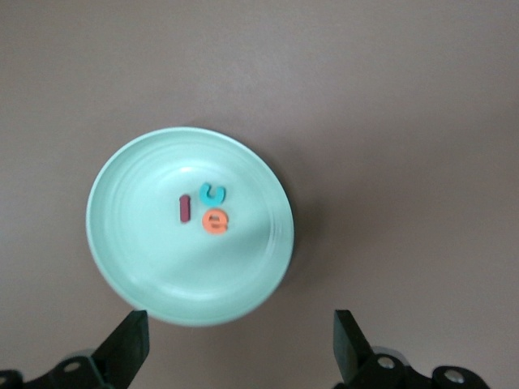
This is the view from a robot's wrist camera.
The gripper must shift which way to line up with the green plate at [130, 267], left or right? Left.
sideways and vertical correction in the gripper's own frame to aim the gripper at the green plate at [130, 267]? 12.3 cm left; 2.2 cm down.
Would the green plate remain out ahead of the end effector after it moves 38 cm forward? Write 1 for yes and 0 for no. 0
